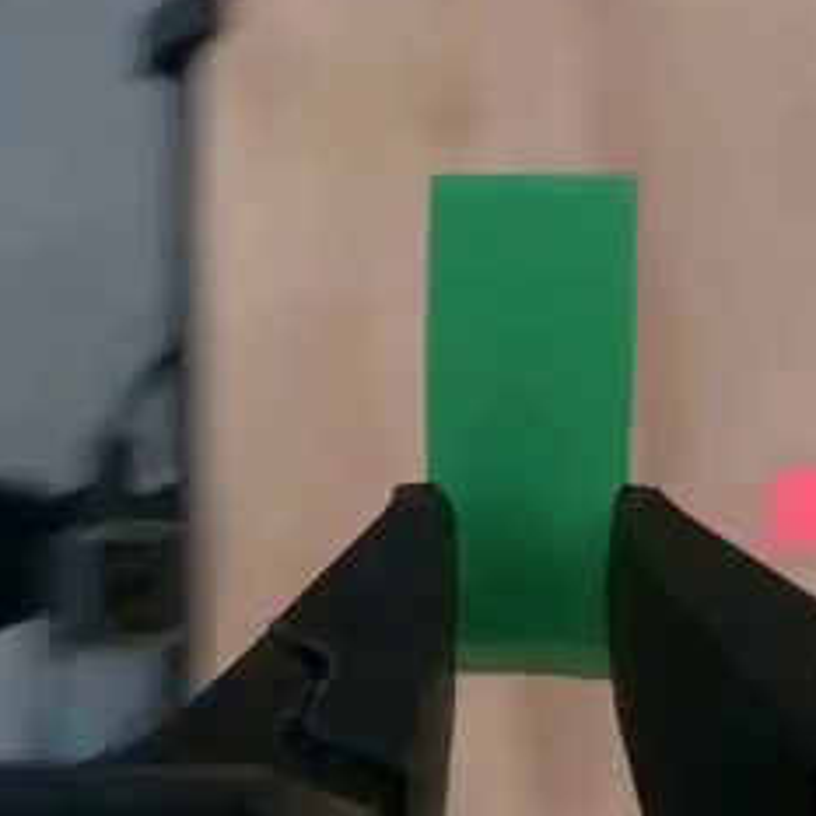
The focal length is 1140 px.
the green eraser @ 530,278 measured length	4.7 centimetres
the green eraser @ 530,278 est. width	1.9 centimetres
